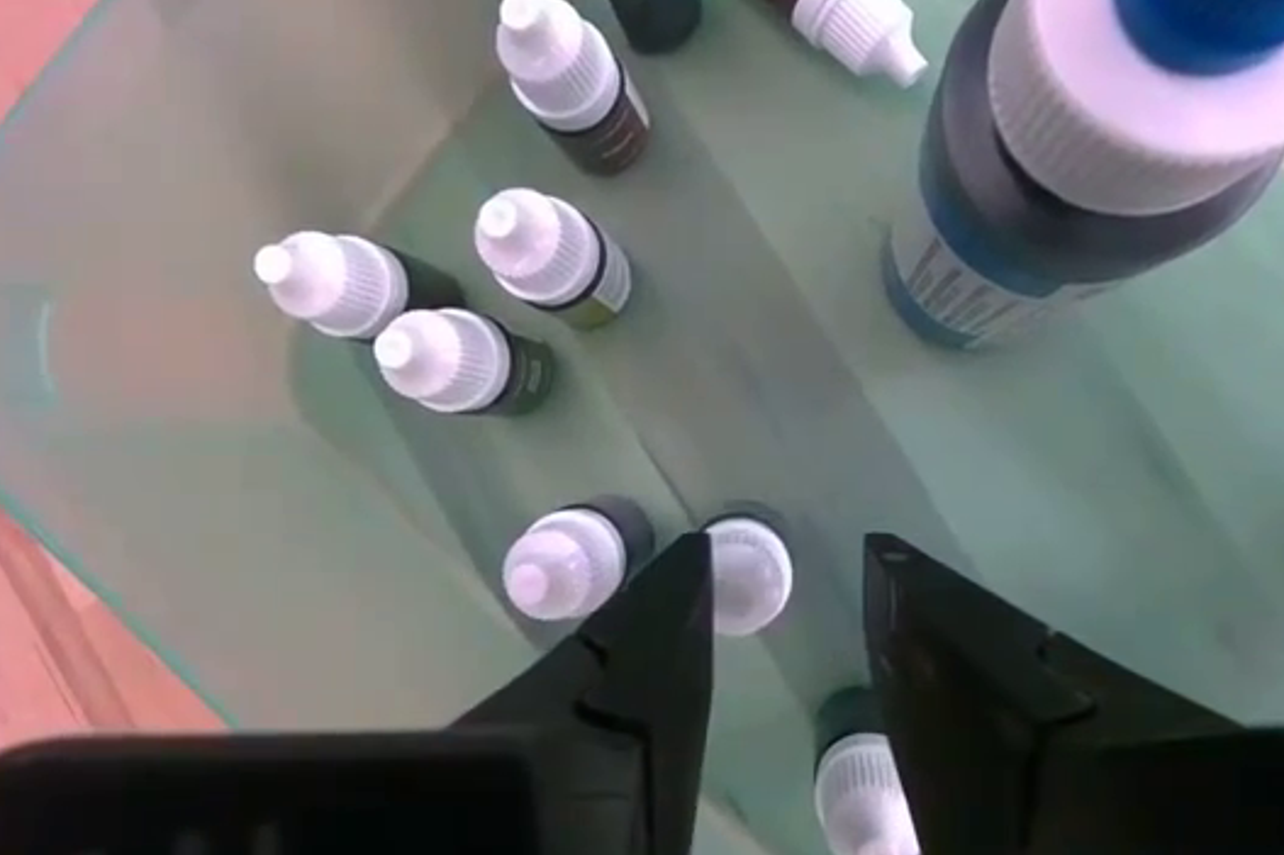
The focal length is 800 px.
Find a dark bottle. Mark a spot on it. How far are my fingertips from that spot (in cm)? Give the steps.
Where the fingertips would meet: pixel (798, 566), depth ≈ 10.9 cm
Dark bottle: pixel (342, 281), depth ≈ 12.6 cm
Ahead = object depth - fingertip depth = 12.6 - 10.9 = 1.7 cm
Right of the fingertips ≈ -7.1 cm
Down from the fingertips ≈ -4.2 cm
Total distance = √(ahead² + right² + down²) = √(1.7² + (-7.1)² + (-4.2)²) = 8.4 cm
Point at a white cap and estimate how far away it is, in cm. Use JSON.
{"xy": [861, 800], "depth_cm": 12.0}
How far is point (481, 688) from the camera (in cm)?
16.6
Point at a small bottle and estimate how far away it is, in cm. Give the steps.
Position in the image: (573, 88)
Edges: (529, 110), (611, 48)
Span in pixels = √((611 - 529)² + (110 - 48)²) = 103 px
Physical span ≈ 1.7 cm
Distance = focal length × physical span / span in pixels = 800 × 1.7 / 103 = 13.2 cm
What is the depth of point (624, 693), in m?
0.063
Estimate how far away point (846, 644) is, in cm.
15.7
